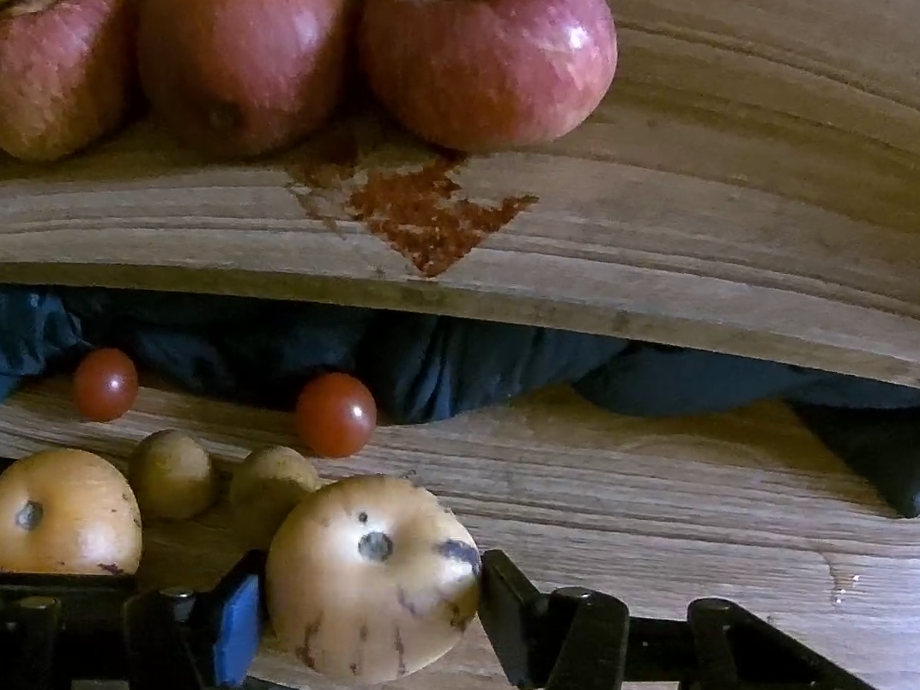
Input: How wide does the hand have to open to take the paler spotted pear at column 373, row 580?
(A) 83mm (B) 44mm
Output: (B)
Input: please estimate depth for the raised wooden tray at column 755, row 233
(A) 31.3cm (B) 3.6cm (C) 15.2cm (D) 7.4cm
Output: (C)
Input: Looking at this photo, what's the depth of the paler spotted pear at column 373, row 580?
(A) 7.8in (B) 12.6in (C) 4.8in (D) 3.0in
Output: (C)
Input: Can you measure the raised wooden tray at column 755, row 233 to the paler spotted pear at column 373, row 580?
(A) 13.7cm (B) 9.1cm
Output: (A)
